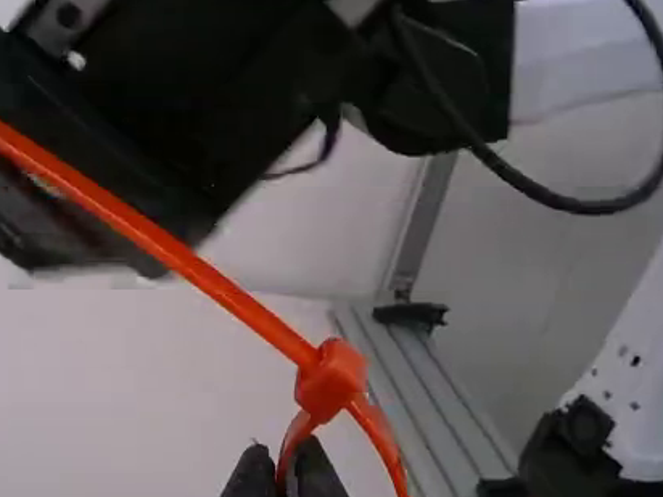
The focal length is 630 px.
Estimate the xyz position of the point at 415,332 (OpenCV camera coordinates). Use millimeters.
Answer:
(115, 116, 882)

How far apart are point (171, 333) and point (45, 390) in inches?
7.38

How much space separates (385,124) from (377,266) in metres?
0.755

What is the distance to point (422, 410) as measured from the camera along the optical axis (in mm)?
707

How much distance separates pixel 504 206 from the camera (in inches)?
39.41

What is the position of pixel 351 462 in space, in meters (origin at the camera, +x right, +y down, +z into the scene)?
(0.020, 0.217, 0.641)

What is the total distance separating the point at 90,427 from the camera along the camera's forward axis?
0.577 meters

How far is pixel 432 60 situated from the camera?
8.64 inches

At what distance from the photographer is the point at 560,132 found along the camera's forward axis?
3.194 ft

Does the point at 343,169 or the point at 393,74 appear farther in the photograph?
the point at 343,169

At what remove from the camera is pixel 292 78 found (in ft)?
0.476

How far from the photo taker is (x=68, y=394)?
0.610 m

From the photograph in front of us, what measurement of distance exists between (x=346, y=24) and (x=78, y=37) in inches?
2.45

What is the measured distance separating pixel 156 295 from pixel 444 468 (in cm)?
44.8

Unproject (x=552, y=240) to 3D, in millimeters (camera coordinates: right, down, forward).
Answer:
(357, -13, 1049)

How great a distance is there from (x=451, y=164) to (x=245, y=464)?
861 millimetres

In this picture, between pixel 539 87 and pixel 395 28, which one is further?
pixel 539 87

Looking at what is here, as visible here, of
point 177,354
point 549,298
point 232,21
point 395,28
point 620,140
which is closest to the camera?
point 232,21

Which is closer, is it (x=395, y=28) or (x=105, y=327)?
(x=395, y=28)

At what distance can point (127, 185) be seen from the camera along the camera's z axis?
0.129 meters

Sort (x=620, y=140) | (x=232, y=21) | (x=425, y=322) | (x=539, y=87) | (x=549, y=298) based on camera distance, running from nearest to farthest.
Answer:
(x=232, y=21) < (x=539, y=87) < (x=425, y=322) < (x=620, y=140) < (x=549, y=298)

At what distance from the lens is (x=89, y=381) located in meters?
0.638

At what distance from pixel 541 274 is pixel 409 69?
36.16 inches
